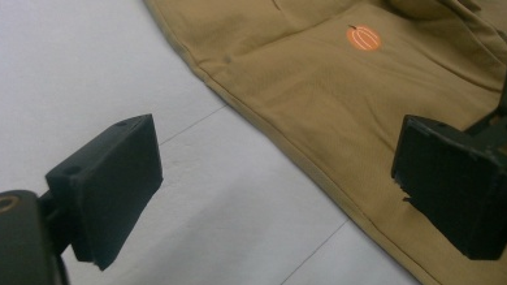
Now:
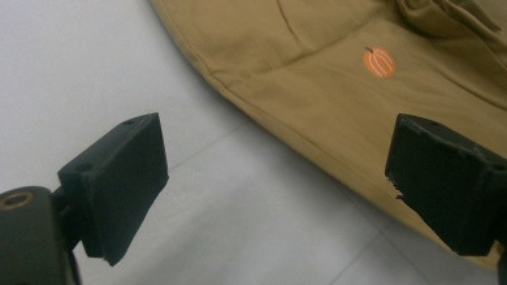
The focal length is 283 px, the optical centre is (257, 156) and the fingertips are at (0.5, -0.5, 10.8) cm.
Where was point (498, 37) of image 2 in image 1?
[477, 17]
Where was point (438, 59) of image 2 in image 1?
[421, 40]
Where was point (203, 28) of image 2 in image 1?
[188, 16]
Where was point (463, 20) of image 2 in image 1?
[443, 1]
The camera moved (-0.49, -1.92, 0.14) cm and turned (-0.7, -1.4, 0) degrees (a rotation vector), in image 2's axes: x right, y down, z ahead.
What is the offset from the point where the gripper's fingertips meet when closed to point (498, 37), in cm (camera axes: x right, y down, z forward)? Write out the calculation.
Match in image 1: (477, 17)
Lens distortion: small
Corrected for the turn = (477, 17) rotated by (0.7, 1.4, 0) degrees = (490, 10)
Disparity in y = 10 − 37 = -27 px
Pixels from centre = 10 − 156 = -146 px
Depth = (focal length × move down − pixels from centre × move ahead) ÷ disparity = (283 × (-1.92) − (-146) × 0.14) ÷ (-27) = (-543.36 − (-20.44)) ÷ (-27) = -522.92 ÷ (-27) = 19.4 cm
Right of the camera ≈ 16.7 cm
Down from the camera ≈ -8.3 cm
Offset = (right, down, depth) − fingertips = (16.7, -8.3, 19.4) − (0.5, -0.5, 10.8) = (16.2, -7.8, 8.6) cm
Between the fingers? no
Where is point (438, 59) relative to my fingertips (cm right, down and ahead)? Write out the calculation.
Match in image 1: (421, 40)
Lens distortion: small
Corrected for the turn = (421, 40) rotated by (0.7, 1.4, 0) degrees = (431, 34)
Disparity in y = 34 − 59 = -25 px
Pixels from centre = 34 − 156 = -122 px
Depth = (focal length × move down − pixels from centre × move ahead) ÷ disparity = (283 × (-1.92) − (-122) × 0.14) ÷ (-25) = (-543.36 − (-17.08)) ÷ (-25) = -526.28 ÷ (-25) = 21.1 cm
Right of the camera ≈ 13.7 cm
Down from the camera ≈ -7.3 cm
Offset = (right, down, depth) − fingertips = (13.7, -7.3, 21.1) − (0.5, -0.5, 10.8) = (13.2, -6.8, 10.3) cm
Between the fingers? no
